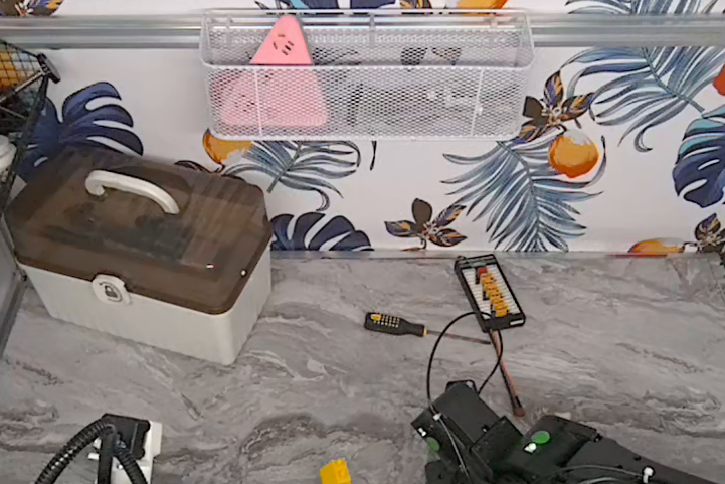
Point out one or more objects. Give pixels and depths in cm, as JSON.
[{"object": "white box brown lid", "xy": [160, 249], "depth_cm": 100.7}, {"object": "pink triangle card", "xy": [278, 92], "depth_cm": 88.6}, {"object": "black board yellow connectors", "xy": [489, 288], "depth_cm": 116.7}]
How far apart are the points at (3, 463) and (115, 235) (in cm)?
33.6
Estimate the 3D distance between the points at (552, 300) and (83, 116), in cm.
75.4
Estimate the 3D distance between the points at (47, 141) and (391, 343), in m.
0.58
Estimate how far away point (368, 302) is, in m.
1.17
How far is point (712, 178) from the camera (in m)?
1.15
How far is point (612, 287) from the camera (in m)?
1.20
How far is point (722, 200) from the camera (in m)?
1.18
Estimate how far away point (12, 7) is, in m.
0.94
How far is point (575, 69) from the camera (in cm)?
100.9
